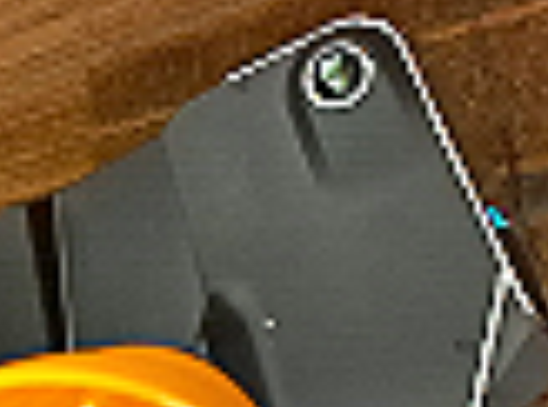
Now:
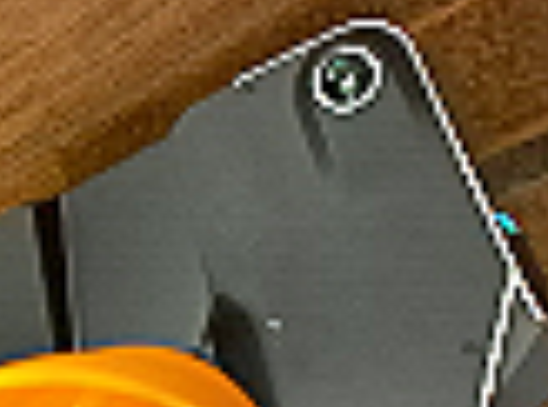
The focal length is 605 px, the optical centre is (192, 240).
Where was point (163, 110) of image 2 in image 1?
[203, 53]
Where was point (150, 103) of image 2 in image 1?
[192, 43]
